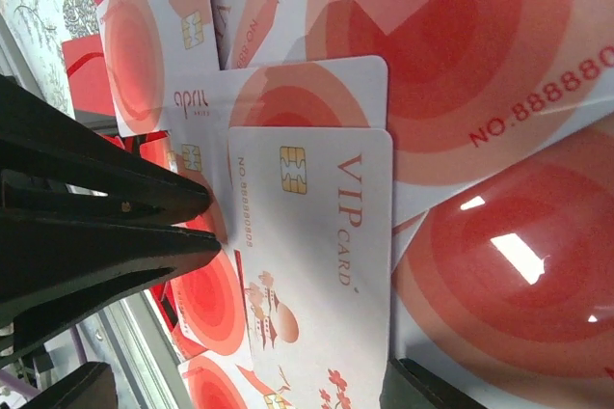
Operator: To grab the card near (313, 173), do I steer left or right?
Robot: Compared with the jaws, the card near (313, 173) is off to the right.
Operator: How far forward must the end effector still travel before its fingertips draw even with the card near (313, 173) (mm)?
Robot: Counting only the direction the gripper points, the card near (313, 173) is ahead of the jaw tips by 24 millimetres.
